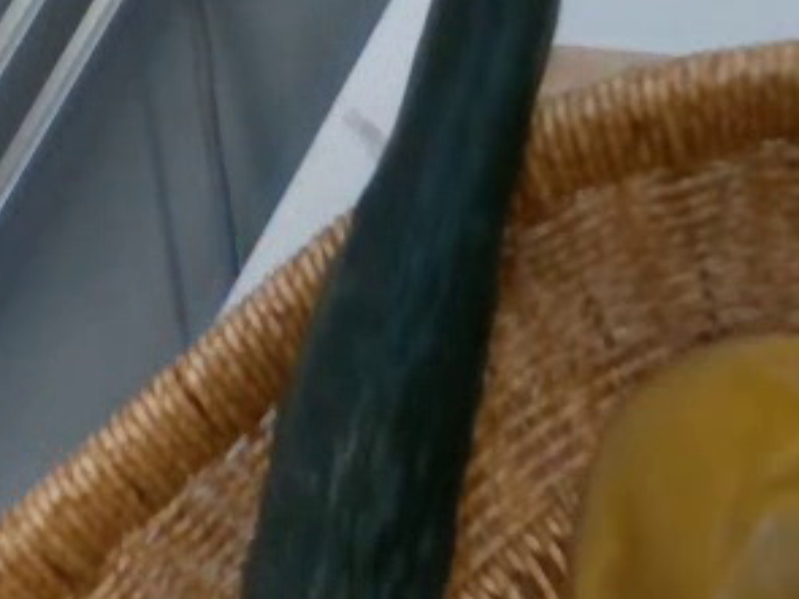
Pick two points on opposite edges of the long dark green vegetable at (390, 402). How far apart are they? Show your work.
True size ≈ 3.1 cm
Opposite edges: (292, 382), (473, 420)
Apparent size = √((473 − 292)² + (420 − 382)²) = 185 px
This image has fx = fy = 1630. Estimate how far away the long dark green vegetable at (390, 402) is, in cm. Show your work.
Depth = focal length × true size / apparent size = 1630 × 3.1 / 185 = 27.3 cm
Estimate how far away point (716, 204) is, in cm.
30.7
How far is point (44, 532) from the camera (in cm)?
30.1
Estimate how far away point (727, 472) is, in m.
0.142
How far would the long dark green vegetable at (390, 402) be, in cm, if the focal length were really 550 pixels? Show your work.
Depth = focal length × true size / apparent size = 550 × 3.1 / 185 = 9.2 cm
